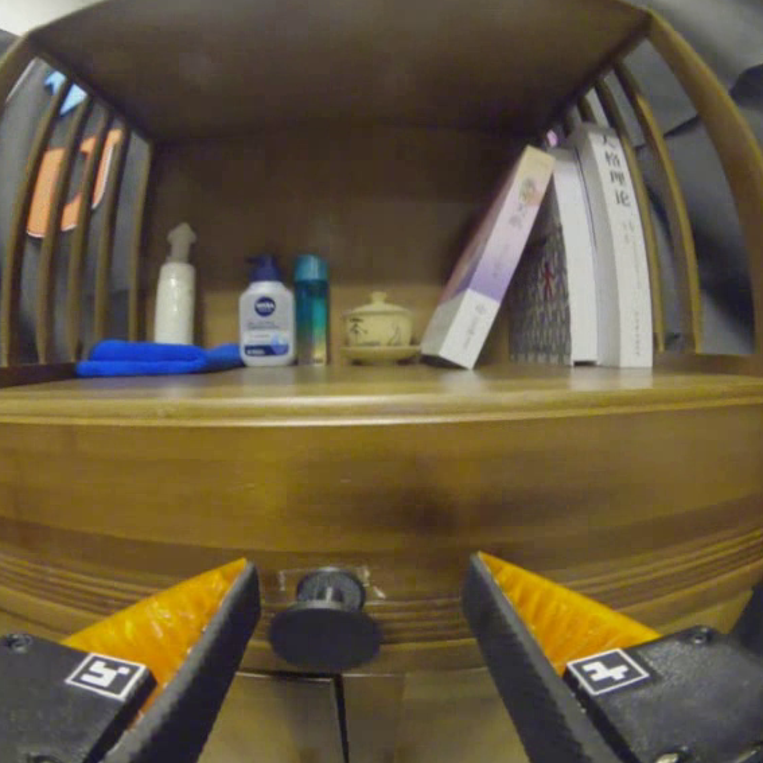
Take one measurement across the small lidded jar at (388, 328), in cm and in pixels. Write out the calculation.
Real size ≈ 6.9 cm
Edge pixels: (346, 328), (413, 328)
Apparent size = 413 − 346 = 67 px
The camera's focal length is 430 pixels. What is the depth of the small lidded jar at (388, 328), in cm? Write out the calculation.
Depth = focal length × real size / apparent size = 430 × 6.9 / 67 = 44.3 cm
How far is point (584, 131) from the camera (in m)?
0.294
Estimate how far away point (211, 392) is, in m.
0.196
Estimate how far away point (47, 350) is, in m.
0.322
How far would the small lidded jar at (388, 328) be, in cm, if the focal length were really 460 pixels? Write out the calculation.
Depth = focal length × real size / apparent size = 460 × 6.9 / 67 = 47.4 cm
